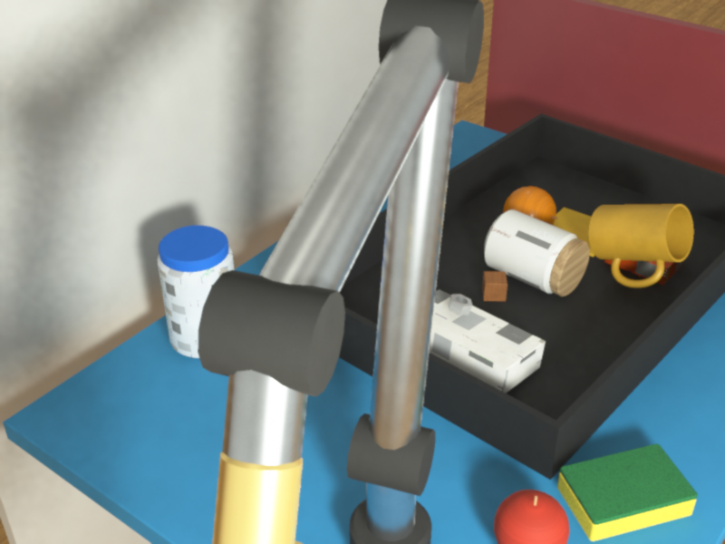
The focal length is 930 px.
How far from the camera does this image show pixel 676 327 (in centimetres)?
112.0

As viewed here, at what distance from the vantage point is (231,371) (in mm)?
514

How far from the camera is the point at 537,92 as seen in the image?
1.656 metres

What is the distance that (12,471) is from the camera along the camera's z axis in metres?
1.150

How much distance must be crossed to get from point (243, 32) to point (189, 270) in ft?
1.135

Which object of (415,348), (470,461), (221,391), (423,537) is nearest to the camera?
(415,348)

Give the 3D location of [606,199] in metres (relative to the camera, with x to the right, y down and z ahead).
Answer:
(0.376, -0.112, 1.429)

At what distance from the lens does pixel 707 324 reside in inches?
46.54

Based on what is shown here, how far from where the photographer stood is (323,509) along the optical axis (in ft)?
3.087

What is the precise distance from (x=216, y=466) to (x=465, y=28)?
1.819ft

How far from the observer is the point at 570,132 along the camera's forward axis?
1.479 m

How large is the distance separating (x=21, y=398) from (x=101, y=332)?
0.419 feet

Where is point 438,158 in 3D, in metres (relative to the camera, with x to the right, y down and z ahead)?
(0.057, -0.086, 0.705)

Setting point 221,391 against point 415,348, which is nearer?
point 415,348

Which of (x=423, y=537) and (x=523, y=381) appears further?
(x=523, y=381)

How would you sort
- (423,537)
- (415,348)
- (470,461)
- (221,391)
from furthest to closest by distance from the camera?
(221,391), (470,461), (423,537), (415,348)

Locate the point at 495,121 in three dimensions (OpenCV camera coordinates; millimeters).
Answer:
(249, -283, 1743)

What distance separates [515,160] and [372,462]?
31.50 inches

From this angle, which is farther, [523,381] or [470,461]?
[523,381]

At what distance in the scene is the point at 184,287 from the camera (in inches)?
41.88

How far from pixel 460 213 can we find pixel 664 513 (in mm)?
601

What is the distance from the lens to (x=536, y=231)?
120.3cm

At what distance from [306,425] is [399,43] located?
0.514 meters
